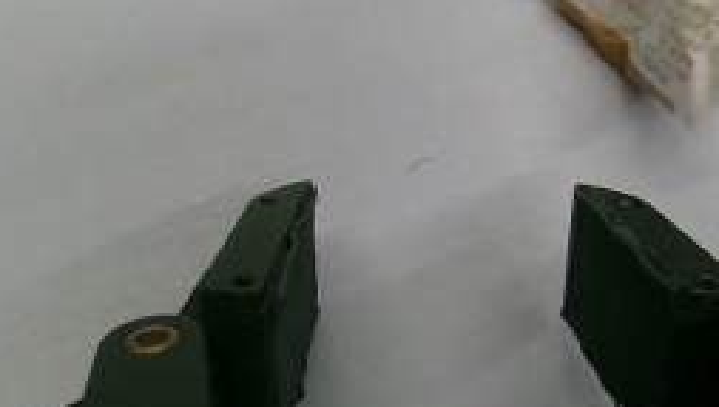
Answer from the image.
### Calculate the distance from the packet @ <657, 4> to the surface at <441, 254>. Measure in mm. No need to be exact. Format: JSON
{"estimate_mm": 66}

### quick q: the packet @ <657, 4> under 300 mm from the cam? Format: JSON
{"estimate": true}

### How far does the camera sit from the surface at <612, 183> (mm)? No need to be exact. Format: JSON
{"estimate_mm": 129}

### How far is the surface at <220, 217> away from the surface at <163, 44> (mm)? No need to be exact. Format: JSON
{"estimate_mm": 43}

### From the camera, how far is the surface at <163, 44> (mm)? No need to be exact. Format: JSON
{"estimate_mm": 138}

### Find the depth of the surface at <441, 254>. Measure in mm. No need to be exact. Format: JSON
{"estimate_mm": 123}

### Give an estimate of the distance between the surface at <612, 183> and the surface at <149, 203>. Measure in mm. No need to be exact. Format: JSON
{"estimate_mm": 96}

